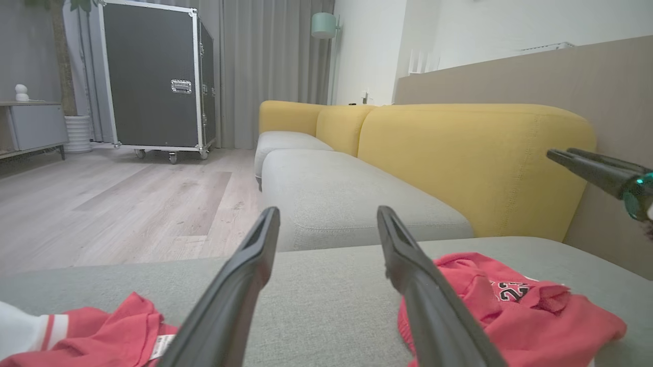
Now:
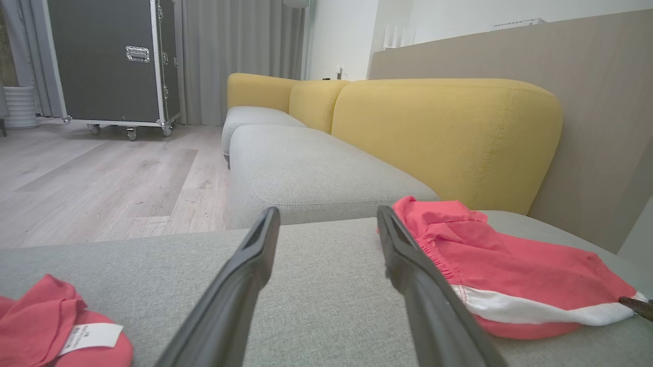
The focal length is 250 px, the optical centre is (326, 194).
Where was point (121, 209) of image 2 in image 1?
[164, 228]
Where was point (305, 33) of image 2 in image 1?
[332, 61]
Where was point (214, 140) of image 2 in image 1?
[246, 163]
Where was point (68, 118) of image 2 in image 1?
[118, 144]
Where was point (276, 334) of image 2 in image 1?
[319, 351]
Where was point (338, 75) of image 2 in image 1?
[364, 100]
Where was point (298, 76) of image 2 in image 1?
[325, 101]
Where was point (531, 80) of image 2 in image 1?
[560, 103]
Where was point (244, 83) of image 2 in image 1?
[274, 109]
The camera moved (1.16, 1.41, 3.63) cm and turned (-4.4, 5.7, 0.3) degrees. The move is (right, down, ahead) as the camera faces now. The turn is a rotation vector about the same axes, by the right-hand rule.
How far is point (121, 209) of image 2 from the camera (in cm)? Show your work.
In image 1: (164, 228)
Lens distortion: small
Without the rotation = (164, 228) rotated by (4.4, -5.7, -0.3) degrees = (128, 211)
Disparity in x = 128 - 121 = 7 px, too small to triangulate
Depth ≈ 106.2 cm
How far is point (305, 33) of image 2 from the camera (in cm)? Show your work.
In image 1: (332, 61)
Lens distortion: small
Without the rotation = (332, 61) rotated by (4.4, -5.7, -0.3) degrees = (306, 35)
Disparity in y = 35 - 33 = 2 px, too small to triangulate
Depth ≈ 311.2 cm
